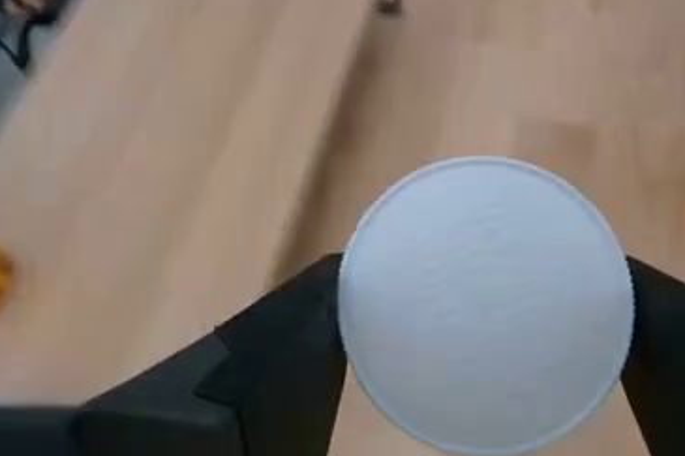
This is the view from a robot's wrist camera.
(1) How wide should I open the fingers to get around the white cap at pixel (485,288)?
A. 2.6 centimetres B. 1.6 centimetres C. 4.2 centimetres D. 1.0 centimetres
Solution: C
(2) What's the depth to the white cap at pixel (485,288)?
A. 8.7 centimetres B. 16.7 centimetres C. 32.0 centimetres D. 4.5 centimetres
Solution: A
